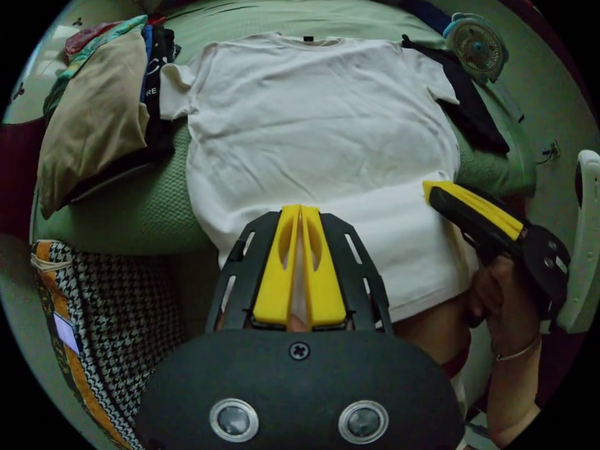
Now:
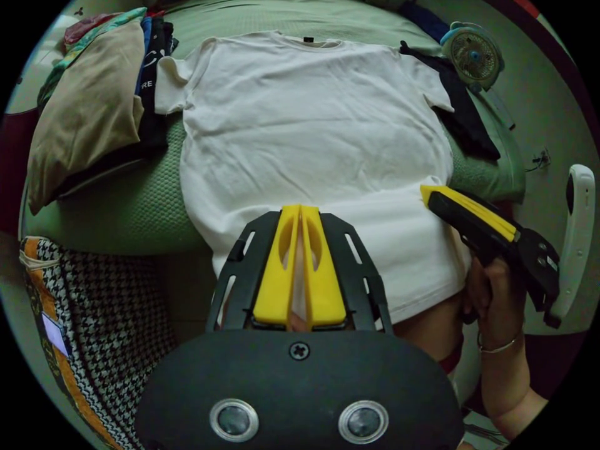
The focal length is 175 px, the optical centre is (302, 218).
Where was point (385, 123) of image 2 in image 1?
[388, 119]
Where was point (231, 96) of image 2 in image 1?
[233, 99]
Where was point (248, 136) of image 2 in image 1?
[251, 137]
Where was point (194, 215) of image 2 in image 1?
[200, 216]
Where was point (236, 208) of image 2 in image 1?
[240, 207]
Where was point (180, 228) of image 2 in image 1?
[188, 228]
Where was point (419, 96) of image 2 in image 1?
[423, 90]
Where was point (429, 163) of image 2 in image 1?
[435, 157]
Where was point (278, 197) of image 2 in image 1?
[280, 196]
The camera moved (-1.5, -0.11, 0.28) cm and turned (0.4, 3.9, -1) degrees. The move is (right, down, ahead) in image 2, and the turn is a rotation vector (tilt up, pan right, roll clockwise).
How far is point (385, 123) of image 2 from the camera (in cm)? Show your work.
Match in image 1: (388, 119)
Lens distortion: too large to triangulate
Estimated depth ~ 31.9 cm
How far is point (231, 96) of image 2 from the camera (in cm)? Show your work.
Match in image 1: (233, 99)
Lens distortion: too large to triangulate
Estimated depth ~ 28.6 cm
